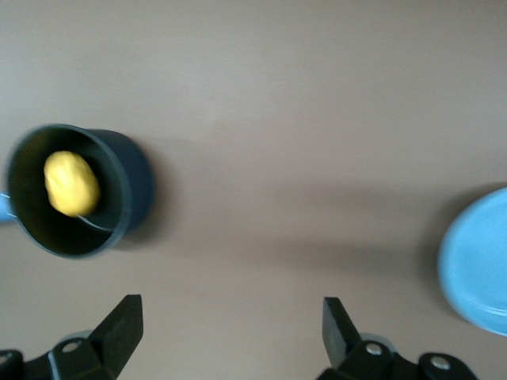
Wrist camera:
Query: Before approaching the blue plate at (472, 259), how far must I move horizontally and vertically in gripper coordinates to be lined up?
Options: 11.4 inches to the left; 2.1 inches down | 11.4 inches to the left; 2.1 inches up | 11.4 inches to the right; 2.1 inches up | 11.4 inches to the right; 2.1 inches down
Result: 11.4 inches to the right; 2.1 inches down
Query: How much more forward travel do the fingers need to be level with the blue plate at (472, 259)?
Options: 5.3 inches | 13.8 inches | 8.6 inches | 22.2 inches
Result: 8.6 inches
